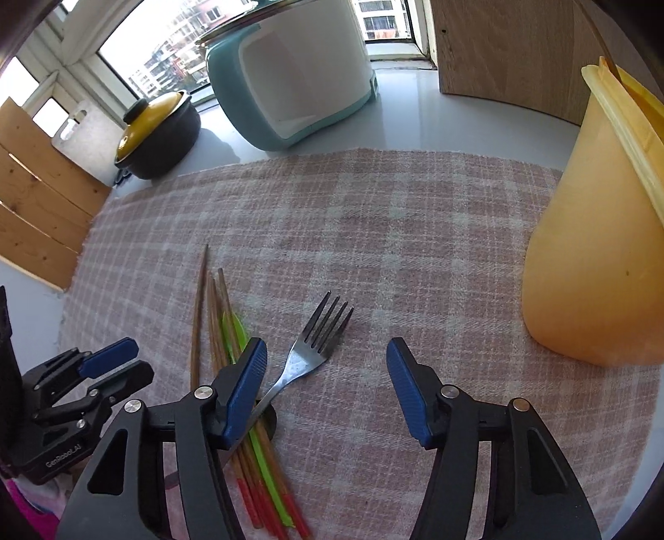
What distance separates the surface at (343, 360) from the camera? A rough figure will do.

156 mm

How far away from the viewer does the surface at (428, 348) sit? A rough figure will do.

143 mm

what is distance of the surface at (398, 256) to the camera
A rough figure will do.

169 mm

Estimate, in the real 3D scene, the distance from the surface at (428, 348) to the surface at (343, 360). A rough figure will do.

54 mm

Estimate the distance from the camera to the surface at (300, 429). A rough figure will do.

147 mm

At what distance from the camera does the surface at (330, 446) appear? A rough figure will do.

137 mm

